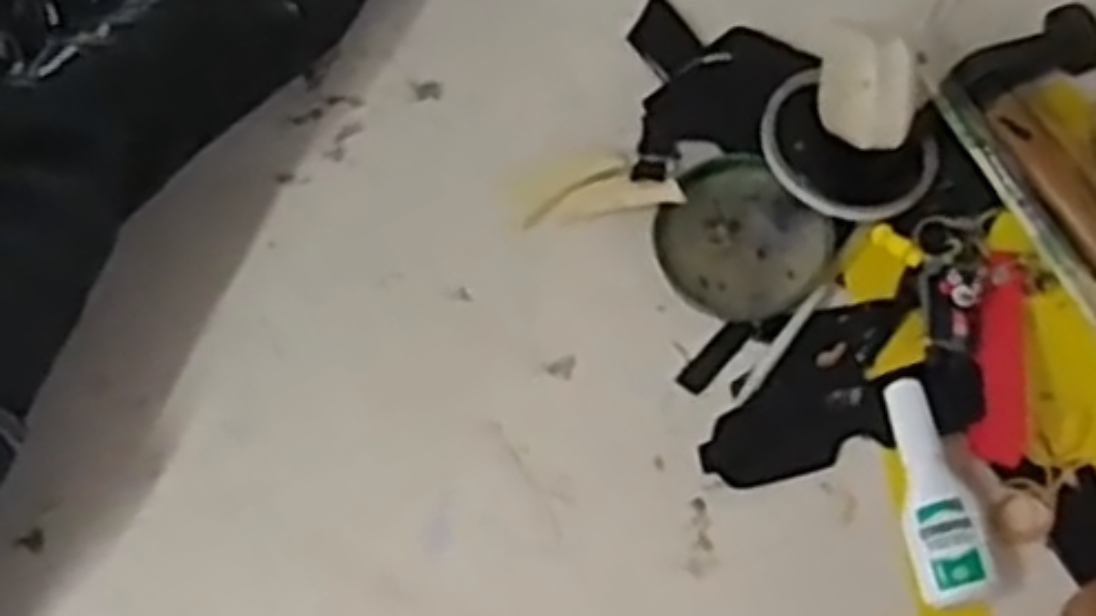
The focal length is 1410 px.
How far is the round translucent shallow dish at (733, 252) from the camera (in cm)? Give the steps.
Edge pixels: (682, 180), (815, 292)
True size ≈ 7.9 cm
Size in the image = √((815 − 682)² + (292 − 180)²) = 174 px
Distance from the camera = focal length × true size ÷ size in the image = 1410 × 7.9 ÷ 174 = 64.0 cm
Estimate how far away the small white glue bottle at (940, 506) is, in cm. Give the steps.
Edge pixels: (910, 372), (960, 610)
True size ≈ 10.2 cm
Size in the image = √((960 − 910)² + (610 − 372)²) = 243 px
Distance from the camera = focal length × true size ÷ size in the image = 1410 × 10.2 ÷ 243 = 59.2 cm
